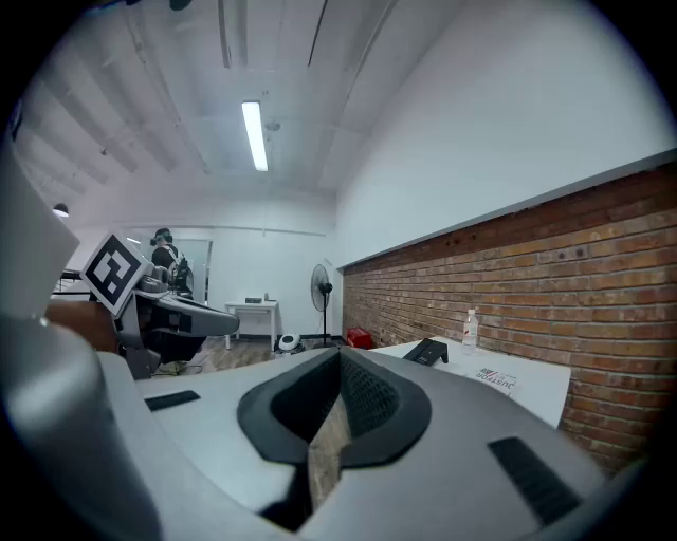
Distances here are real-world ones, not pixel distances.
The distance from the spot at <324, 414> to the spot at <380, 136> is 89.9 inches.
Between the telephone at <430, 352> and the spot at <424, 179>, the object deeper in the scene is the spot at <424, 179>.
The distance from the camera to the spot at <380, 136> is 61.2 inches.
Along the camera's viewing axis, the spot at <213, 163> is 93.0 inches out.
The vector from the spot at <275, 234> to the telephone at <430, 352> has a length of 124.6 inches.
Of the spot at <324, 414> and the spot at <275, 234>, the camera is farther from the spot at <275, 234>.
